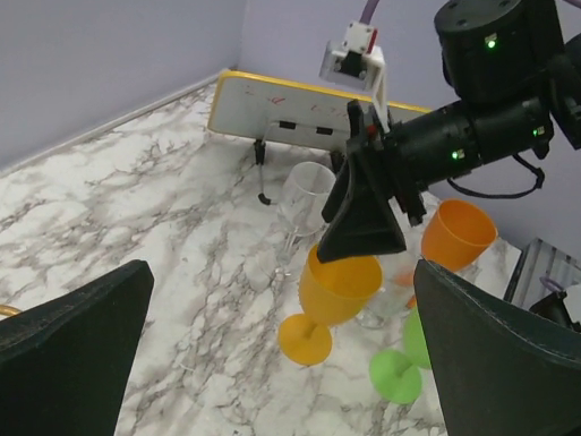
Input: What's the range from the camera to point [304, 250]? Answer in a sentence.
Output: The range from the camera to point [304, 250] is 700 mm.
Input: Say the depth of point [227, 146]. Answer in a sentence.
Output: Point [227, 146] appears at a camera distance of 823 mm.
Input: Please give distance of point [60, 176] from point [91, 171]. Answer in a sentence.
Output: Going straight from point [60, 176] to point [91, 171] covers 44 mm.
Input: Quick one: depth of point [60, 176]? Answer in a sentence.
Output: The photo places point [60, 176] at a depth of 684 mm.
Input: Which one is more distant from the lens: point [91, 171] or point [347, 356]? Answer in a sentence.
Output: Given point [91, 171] and point [347, 356], the farther one from the lens is point [91, 171].
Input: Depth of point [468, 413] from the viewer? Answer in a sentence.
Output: From the lens, point [468, 413] is about 102 mm away.
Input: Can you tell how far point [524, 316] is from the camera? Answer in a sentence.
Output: Along the camera's viewing axis, point [524, 316] is 94 mm out.
